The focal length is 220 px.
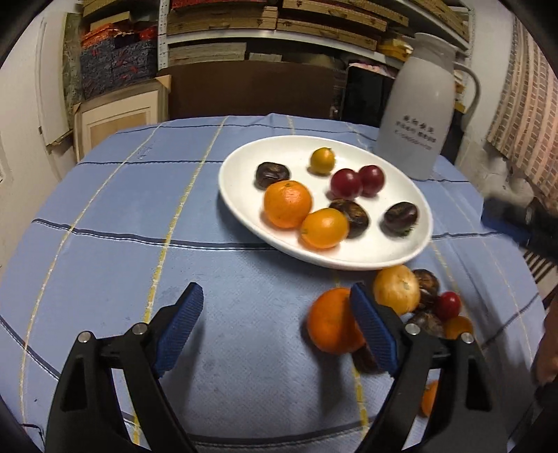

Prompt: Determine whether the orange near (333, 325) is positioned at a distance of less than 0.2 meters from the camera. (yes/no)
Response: yes

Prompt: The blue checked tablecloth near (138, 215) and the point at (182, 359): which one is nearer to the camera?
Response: the point at (182, 359)

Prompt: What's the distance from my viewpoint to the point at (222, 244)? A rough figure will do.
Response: 0.20 meters

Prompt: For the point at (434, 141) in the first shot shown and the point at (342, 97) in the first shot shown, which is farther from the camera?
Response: the point at (342, 97) in the first shot shown

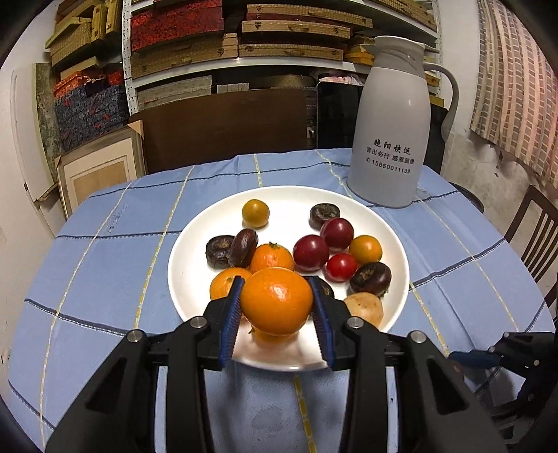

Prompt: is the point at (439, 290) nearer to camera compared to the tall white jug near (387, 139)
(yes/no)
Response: yes

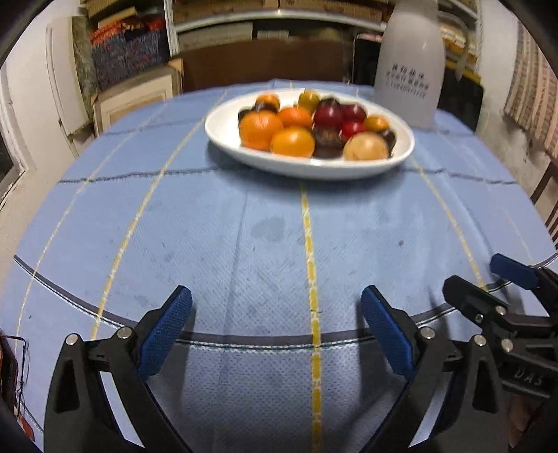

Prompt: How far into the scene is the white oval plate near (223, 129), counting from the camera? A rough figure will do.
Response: 0.24 meters

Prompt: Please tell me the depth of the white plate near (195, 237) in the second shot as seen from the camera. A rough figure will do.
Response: 0.25 meters

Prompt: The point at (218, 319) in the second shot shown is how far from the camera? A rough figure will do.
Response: 0.08 meters

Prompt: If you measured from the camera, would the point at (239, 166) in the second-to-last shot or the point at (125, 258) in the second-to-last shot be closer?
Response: the point at (125, 258) in the second-to-last shot

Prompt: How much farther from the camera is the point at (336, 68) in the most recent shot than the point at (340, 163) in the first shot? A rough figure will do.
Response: 0.53 meters

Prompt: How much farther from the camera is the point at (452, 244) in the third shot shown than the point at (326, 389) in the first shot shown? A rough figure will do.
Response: 0.03 meters

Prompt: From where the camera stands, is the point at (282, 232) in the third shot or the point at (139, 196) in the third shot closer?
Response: the point at (282, 232) in the third shot

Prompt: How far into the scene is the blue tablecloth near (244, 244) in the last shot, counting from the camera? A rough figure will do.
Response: 0.15 meters

